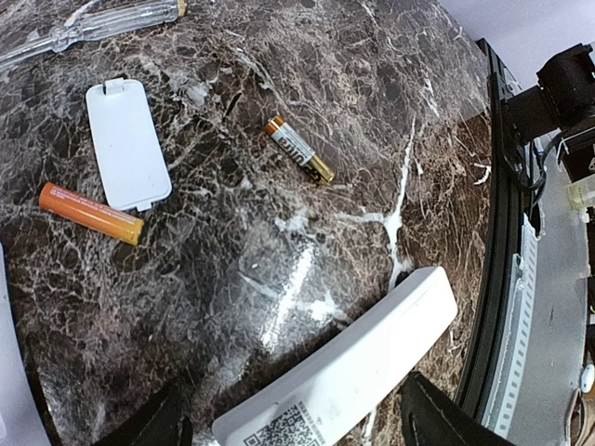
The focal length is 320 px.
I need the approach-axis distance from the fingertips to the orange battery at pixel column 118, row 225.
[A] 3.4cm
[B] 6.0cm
A
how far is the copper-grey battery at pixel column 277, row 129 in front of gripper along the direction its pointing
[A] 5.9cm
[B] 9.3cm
B
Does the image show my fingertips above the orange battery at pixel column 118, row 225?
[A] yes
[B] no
B
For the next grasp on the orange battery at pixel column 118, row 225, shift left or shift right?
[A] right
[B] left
B
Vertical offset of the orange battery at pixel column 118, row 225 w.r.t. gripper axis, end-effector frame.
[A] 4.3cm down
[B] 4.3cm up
B
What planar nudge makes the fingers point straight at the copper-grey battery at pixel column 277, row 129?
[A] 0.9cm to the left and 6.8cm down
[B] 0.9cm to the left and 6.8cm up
B
